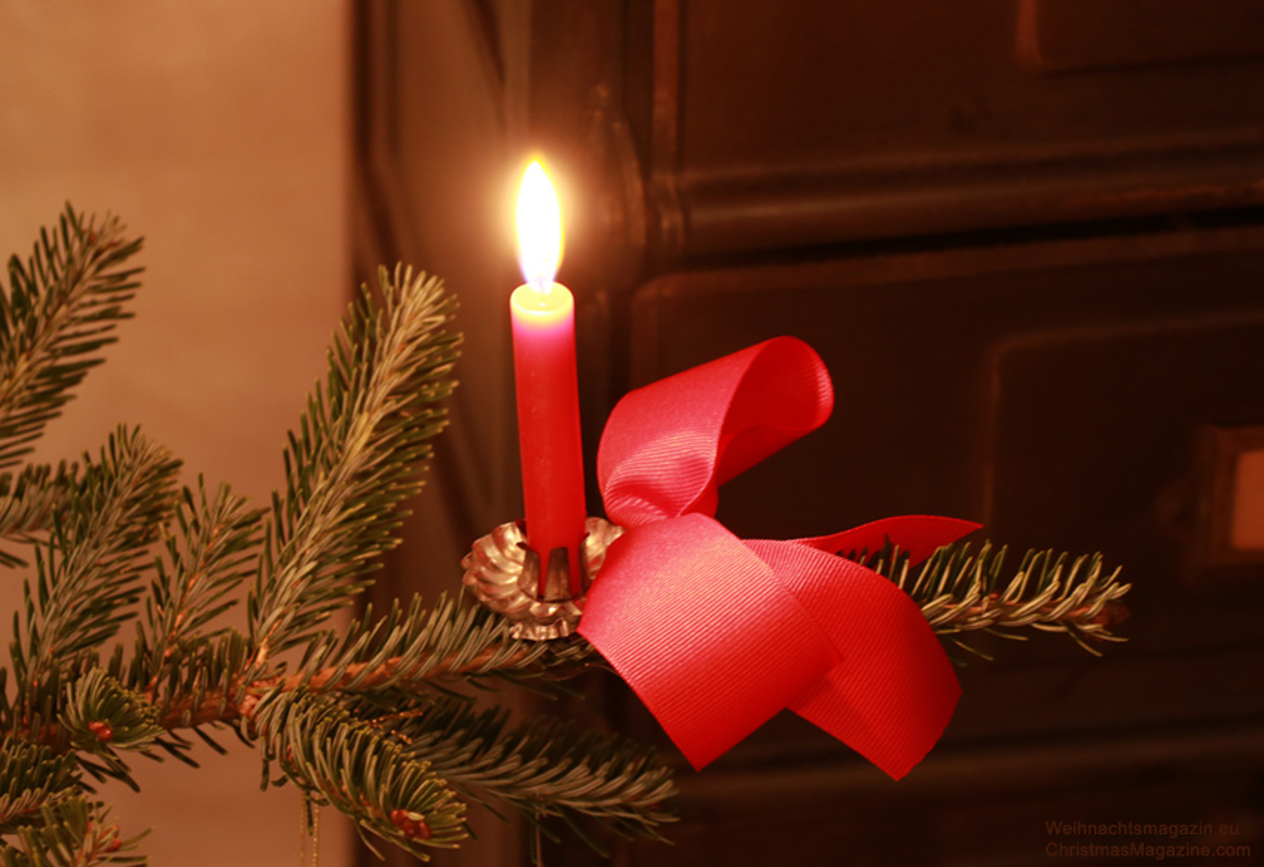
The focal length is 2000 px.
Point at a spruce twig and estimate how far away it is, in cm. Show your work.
Pixel: (1010, 598)
Edge pixels: (852, 556), (1126, 610)
Apparent size = sqrt((1126 - 852)**2 + (610 - 556)**2) = 279 px
Real size ~ 5.8 cm
Depth = focal length * real size / apparent size = 2000 * 5.8 / 279 = 41.6 cm
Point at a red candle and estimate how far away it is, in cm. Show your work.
Pixel: (547, 382)
Edge pixels: (533, 162), (571, 591)
Apparent size = sqrt((571 - 533)**2 + (591 - 162)**2) = 431 px
Real size ~ 8.3 cm
Depth = focal length * real size / apparent size = 2000 * 8.3 / 431 = 38.5 cm
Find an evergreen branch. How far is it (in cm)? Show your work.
Pixel: (356, 458)
Edge pixels: (260, 664), (427, 280)
Apparent size = sqrt((427 - 260)**2 + (664 - 280)**2) = 419 px
Real size ~ 8.9 cm
Depth = focal length * real size / apparent size = 2000 * 8.9 / 419 = 42.5 cm
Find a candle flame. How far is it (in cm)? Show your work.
Pixel: (539, 229)
Edge pixels: (536, 162), (542, 290)
Apparent size = sqrt((542 - 536)**2 + (290 - 162)**2) = 128 px
Real size ~ 2.5 cm
Depth = focal length * real size / apparent size = 2000 * 2.5 / 128 = 39.1 cm
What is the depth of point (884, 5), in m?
0.476
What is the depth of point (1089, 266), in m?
0.513
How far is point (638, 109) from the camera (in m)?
0.477
